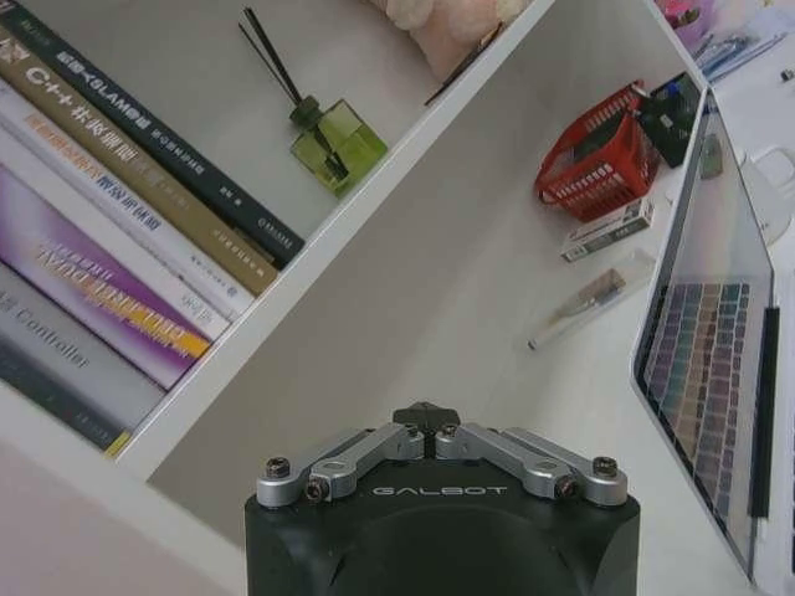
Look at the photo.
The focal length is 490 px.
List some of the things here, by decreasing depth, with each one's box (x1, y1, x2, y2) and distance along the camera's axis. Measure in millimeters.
red plastic basket: [535, 86, 660, 222], 769 mm
small white box: [561, 197, 653, 262], 722 mm
clear plastic tube: [528, 248, 655, 350], 662 mm
green glass diffuser bottle: [240, 9, 388, 197], 625 mm
book: [0, 0, 304, 269], 352 mm
book: [0, 78, 255, 320], 321 mm
silver laptop: [632, 91, 795, 596], 306 mm
book: [0, 263, 165, 431], 304 mm
book: [0, 127, 229, 340], 303 mm
book: [0, 155, 210, 390], 300 mm
book: [0, 26, 276, 294], 297 mm
book: [0, 338, 130, 457], 271 mm

